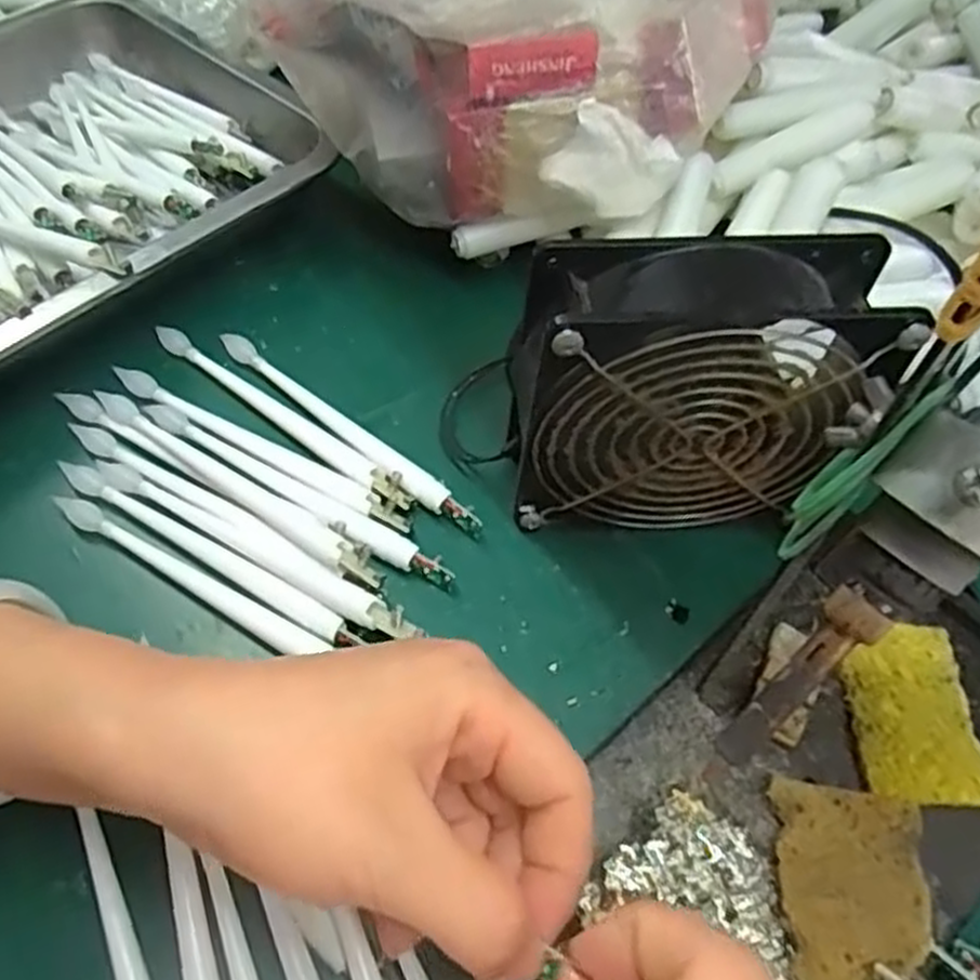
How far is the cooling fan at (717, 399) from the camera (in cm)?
29.5
